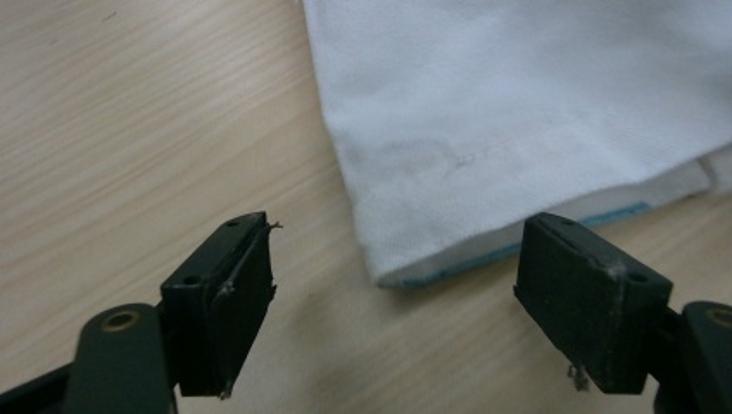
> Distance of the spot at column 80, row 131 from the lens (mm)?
173 mm
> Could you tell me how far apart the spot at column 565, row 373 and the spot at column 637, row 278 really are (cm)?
5.3 cm
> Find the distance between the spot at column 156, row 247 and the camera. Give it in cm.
14.0 cm
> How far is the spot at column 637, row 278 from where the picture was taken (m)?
0.067 m
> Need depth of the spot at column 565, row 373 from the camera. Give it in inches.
4.2 in
